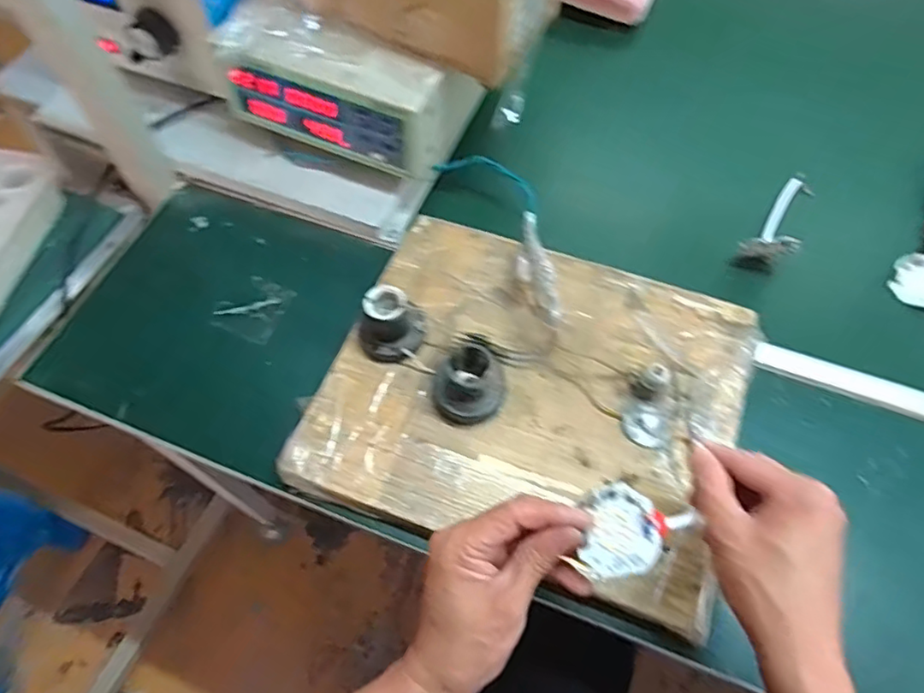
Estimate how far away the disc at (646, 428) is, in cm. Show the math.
Opposite edges: (620, 425), (671, 425)
True size ~ 4.0 cm
Apparent size = 671 - 620 = 51 px
Focal length ~ 590 px
Depth = focal length * true size / apparent size = 590 * 4.0 / 51 = 46.3 cm
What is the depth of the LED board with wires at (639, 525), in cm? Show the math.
Opposite edges: (596, 488), (695, 527)
True size ~ 6.1 cm
Apparent size = sqrt((695 - 596)**2 + (527 - 488)**2) = 106 px
Depth = focal length * true size / apparent size = 590 * 6.1 / 106 = 34.0 cm
